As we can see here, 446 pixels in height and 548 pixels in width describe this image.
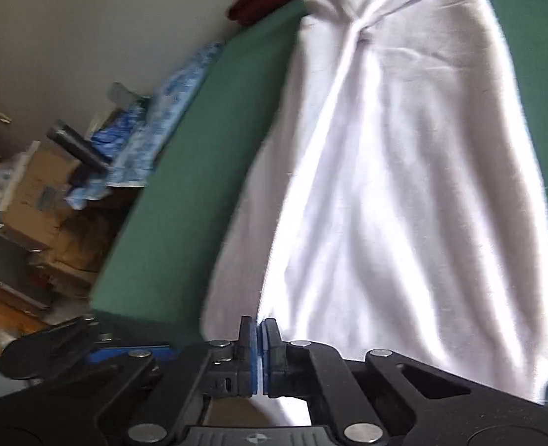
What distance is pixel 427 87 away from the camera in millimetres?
212

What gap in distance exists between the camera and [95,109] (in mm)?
1234

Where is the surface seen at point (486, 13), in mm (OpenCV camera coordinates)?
(155, -151, 197)

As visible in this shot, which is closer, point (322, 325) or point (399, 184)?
point (322, 325)

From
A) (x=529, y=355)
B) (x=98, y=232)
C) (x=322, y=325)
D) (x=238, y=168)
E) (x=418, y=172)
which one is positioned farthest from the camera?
(x=98, y=232)

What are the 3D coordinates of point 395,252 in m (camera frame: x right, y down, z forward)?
(0.059, 0.014, 0.167)

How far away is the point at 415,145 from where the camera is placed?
19.7 centimetres

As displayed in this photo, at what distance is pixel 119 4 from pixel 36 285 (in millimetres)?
2573

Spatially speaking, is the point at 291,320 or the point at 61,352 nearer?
the point at 291,320

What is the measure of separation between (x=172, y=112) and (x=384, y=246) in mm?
652

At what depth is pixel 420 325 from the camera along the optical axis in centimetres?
14.0

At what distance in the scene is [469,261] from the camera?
14.2cm

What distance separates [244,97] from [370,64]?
219 mm

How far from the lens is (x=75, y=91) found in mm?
1173

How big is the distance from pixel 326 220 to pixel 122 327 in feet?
0.868

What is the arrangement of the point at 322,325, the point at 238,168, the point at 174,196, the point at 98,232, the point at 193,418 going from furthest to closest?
1. the point at 98,232
2. the point at 174,196
3. the point at 238,168
4. the point at 322,325
5. the point at 193,418

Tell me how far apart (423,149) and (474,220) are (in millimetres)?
59

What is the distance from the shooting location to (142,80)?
107.5 centimetres

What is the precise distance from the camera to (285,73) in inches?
15.54

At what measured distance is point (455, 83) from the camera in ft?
0.645

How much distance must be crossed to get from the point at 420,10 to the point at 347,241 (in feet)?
0.731

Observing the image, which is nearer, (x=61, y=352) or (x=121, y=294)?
(x=61, y=352)

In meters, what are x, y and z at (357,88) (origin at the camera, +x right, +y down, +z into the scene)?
(0.062, -0.099, 0.250)
